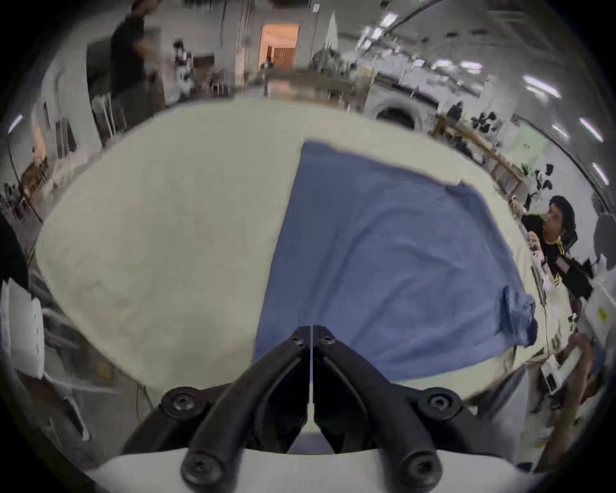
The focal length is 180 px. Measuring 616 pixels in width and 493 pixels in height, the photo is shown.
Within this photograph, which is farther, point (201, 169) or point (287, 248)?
point (201, 169)

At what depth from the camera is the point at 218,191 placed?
10.22 inches

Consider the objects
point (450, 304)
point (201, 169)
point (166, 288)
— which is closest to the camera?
point (166, 288)

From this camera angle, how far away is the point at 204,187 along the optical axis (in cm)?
25.9

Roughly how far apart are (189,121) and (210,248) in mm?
559

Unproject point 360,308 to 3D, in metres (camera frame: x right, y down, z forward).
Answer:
(0.061, 0.072, 0.199)

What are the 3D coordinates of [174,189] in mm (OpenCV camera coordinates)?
(-229, -98, 247)

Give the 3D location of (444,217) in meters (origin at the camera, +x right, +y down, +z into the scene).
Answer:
(0.304, -0.066, 0.330)

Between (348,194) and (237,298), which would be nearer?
(237,298)

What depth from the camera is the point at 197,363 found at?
0.138 meters

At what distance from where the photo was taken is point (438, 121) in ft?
3.502

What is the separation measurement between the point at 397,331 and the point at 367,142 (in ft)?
1.729

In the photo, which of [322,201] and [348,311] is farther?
[322,201]

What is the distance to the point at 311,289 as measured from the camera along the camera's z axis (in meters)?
0.201

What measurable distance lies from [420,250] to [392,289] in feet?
0.327

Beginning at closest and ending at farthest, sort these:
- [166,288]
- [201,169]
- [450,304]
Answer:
[166,288], [450,304], [201,169]

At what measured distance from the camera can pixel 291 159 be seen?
344 millimetres

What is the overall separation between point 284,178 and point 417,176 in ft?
1.157

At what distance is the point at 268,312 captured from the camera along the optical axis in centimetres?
18.1

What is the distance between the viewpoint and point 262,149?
0.351 metres

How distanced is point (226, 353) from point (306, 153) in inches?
15.18

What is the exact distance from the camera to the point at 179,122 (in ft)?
1.413

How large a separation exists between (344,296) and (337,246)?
0.068 m
